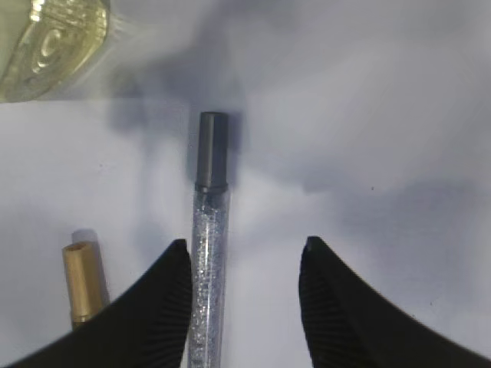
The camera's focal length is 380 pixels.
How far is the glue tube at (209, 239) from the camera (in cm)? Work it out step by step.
Real size ≈ 1.5 cm
Edge pixels: (193, 239), (226, 240)
Size in the image = sqrt((226 - 193)^2 + (240 - 239)^2) = 33 px
Distance from the camera = focal length * real size / size in the image = 380 * 1.5 / 33 = 17.3 cm
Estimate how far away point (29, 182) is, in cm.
17.2
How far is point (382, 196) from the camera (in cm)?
16.1
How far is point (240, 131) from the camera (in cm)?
16.0
